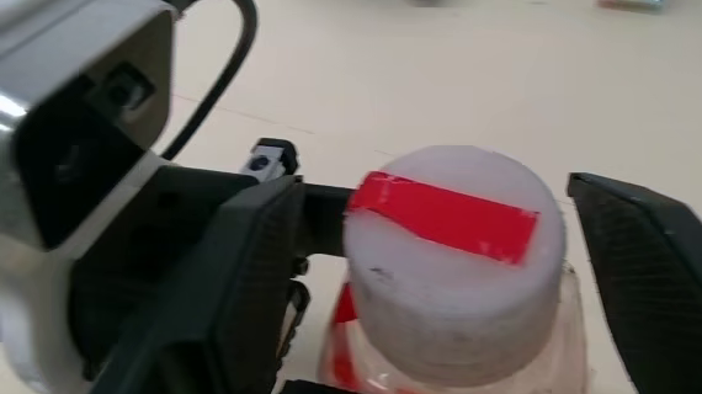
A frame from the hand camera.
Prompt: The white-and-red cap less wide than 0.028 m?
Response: Nope.

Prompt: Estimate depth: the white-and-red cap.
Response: 0.090 m.

